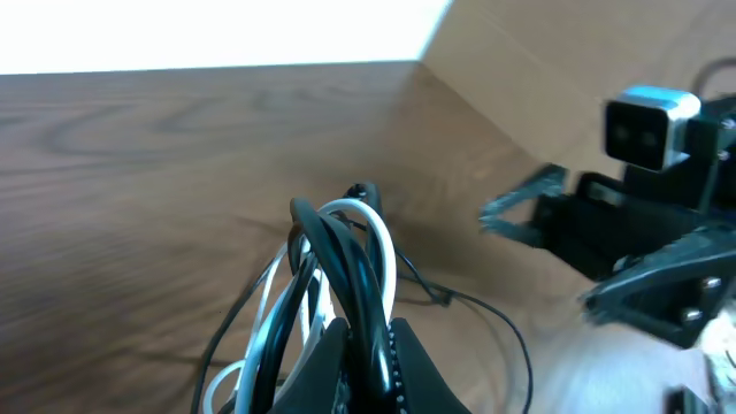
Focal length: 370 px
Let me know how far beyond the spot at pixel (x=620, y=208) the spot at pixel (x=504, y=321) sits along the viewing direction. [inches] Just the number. 8
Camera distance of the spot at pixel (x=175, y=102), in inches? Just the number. 17
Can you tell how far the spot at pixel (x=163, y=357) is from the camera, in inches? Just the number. 10
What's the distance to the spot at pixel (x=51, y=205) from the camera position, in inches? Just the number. 12
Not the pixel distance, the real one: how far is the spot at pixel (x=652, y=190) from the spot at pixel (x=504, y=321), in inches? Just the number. 10
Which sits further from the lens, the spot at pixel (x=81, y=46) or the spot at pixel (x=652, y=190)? spot at pixel (x=81, y=46)
